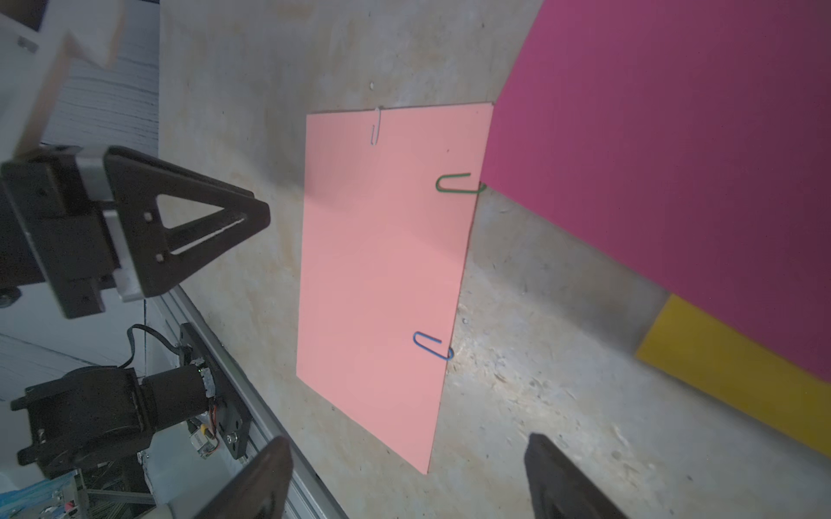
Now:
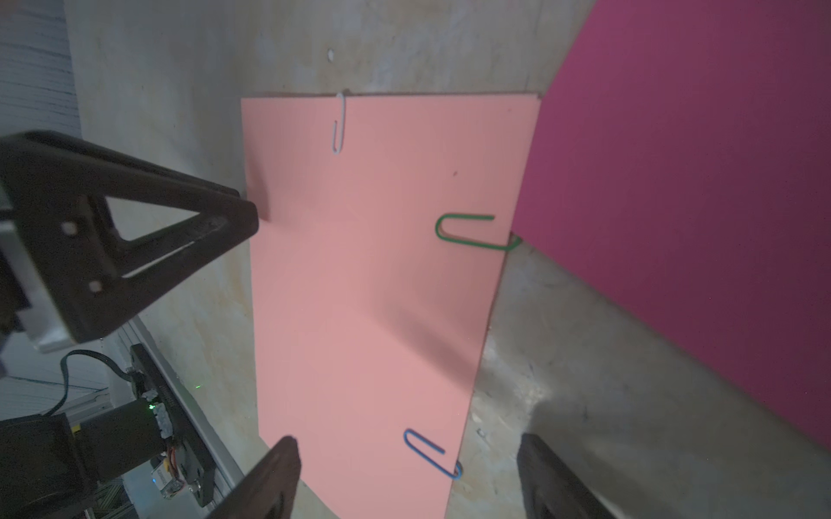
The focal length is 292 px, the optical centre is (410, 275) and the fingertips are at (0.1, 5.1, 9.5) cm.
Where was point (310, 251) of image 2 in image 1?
[350, 214]
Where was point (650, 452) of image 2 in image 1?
[561, 304]
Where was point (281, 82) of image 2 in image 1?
[335, 103]
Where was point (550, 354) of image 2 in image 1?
[505, 255]
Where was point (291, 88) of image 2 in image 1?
[343, 107]
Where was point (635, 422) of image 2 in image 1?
[552, 287]
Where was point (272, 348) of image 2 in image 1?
[313, 297]
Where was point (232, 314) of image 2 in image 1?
[281, 278]
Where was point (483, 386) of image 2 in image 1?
[465, 287]
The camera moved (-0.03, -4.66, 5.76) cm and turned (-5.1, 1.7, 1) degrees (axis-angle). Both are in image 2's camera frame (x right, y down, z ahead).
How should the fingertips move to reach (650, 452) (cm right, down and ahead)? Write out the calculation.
Match in image 1: (561, 304)
Lens distortion: small
With the camera's turn undone = (561, 304) rotated by (5.1, -1.7, -1) degrees = (550, 275)
Disparity in y = 275 - 452 = -177 px
Pixels from centre = 275 - 275 = 0 px
Depth = (focal length * move down - pixels from centre * move ahead) / disparity = (292 * (-4.66) - 0 * 5.76) / (-177) = (-1360.72 - 0) / (-177) = -1360.72 / (-177) = 7.7 cm
Right of the camera ~ 6.3 cm
Down from the camera ~ 4.3 cm
Offset = (right, down, depth) - fingertips = (6.3, 4.3, 7.7) - (0.1, 5.1, 9.5) = (6.2, -0.8, -1.8) cm
Between the fingers? no
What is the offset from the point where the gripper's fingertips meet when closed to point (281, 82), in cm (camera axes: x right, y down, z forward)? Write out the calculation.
Match in image 1: (335, 103)
Lens distortion: small
With the camera's turn undone = (335, 103) rotated by (5.1, -1.7, -1) degrees = (317, 66)
Disparity in x = 317 - 281 = 36 px
Pixels from centre = 317 - 410 = -93 px
Depth = (focal length * move right - pixels from centre * move ahead) / disparity = (292 * (-0.03) - (-93) * 5.76) / 36 = (-8.76 - (-535.68)) / 36 = 526.92 / 36 = 14.6 cm
Right of the camera ~ -6.5 cm
Down from the camera ~ -9.0 cm
Offset = (right, down, depth) - fingertips = (-6.5, -9.0, 14.6) - (0.1, 5.1, 9.5) = (-6.6, -14.1, 5.1) cm
Between the fingers? no
